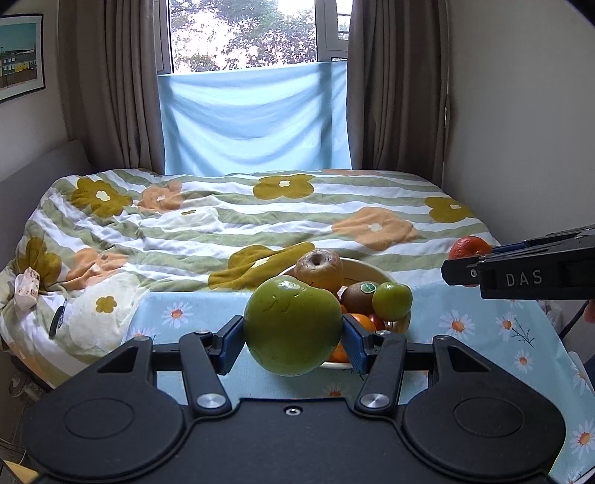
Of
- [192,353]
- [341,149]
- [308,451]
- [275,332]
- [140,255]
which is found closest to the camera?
[308,451]

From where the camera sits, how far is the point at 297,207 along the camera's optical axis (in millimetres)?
1038

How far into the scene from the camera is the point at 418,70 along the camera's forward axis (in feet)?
3.629

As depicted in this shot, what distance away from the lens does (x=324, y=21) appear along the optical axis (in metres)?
1.110

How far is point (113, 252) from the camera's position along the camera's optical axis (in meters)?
0.874

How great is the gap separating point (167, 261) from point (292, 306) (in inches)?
31.81

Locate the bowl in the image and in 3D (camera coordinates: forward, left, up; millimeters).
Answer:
[366, 270], at (421, -115, -19)

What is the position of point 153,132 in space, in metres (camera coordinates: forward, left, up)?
(1.353, 0.817, 0.732)

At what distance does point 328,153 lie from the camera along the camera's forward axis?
62.14 inches

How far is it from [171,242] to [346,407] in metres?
0.950

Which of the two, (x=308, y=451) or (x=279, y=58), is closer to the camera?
(x=308, y=451)

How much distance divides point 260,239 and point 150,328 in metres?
0.555

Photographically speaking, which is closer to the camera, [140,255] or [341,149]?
[140,255]

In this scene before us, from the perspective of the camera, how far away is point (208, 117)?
141.4cm

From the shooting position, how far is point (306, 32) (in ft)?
3.851

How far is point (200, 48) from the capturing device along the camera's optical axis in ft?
3.889

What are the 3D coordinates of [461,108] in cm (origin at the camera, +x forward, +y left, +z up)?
(104.8, -84.4, 74.8)

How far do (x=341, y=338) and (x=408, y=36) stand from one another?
1549mm
